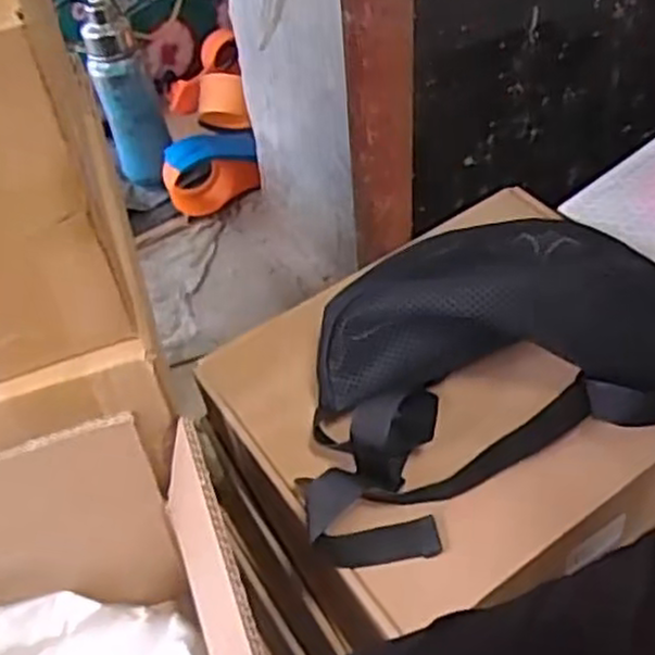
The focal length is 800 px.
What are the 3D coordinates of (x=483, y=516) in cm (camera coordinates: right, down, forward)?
(9.7, 11.7, 49.4)

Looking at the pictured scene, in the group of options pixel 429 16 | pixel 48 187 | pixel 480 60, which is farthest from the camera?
pixel 480 60

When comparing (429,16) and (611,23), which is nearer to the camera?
(429,16)

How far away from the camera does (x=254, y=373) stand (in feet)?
1.949

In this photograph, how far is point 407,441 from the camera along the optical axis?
521mm

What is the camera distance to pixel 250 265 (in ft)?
3.302

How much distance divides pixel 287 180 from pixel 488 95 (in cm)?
30.6

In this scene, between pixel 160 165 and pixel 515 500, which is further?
pixel 160 165

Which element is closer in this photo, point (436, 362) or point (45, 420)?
point (45, 420)

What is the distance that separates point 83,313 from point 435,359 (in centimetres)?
22.8

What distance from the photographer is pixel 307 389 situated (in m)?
0.588

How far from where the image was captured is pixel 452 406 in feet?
1.796

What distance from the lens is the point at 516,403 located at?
0.547m

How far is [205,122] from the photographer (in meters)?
1.045

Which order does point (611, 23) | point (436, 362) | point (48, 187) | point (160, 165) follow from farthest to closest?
point (160, 165)
point (611, 23)
point (436, 362)
point (48, 187)

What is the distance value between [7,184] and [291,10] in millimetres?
414

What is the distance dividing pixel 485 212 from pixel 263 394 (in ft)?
0.824

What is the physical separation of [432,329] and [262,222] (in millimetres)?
531

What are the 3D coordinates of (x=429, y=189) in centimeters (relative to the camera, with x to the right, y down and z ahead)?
(9.4, -12.7, 72.8)

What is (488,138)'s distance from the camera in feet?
2.395

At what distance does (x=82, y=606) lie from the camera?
2.043ft

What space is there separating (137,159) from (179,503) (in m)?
0.605

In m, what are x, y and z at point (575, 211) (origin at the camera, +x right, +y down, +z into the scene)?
(0.197, -0.093, 0.627)
